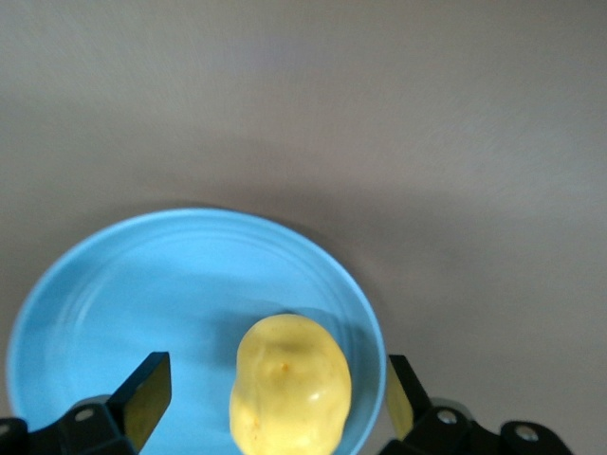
What's the depth of the plate at (143, 295) in this frame?
0.199 m
What's the distance to the potato at (289, 384) from the camera position?
0.169 m
how much deeper in the frame is pixel (40, 343) than pixel (391, 393)
0.055 m
Which has the larger distance to the camera, pixel (227, 147) or pixel (584, 277)?
Pixel (584, 277)
How far is pixel (347, 75) from where the picture was taken?
0.189 m
Quick one: how much further out is pixel (491, 376) than pixel (434, 83)?
0.047 m
How far is pixel (391, 393) located from the plate at (143, 295)?
0.138 m
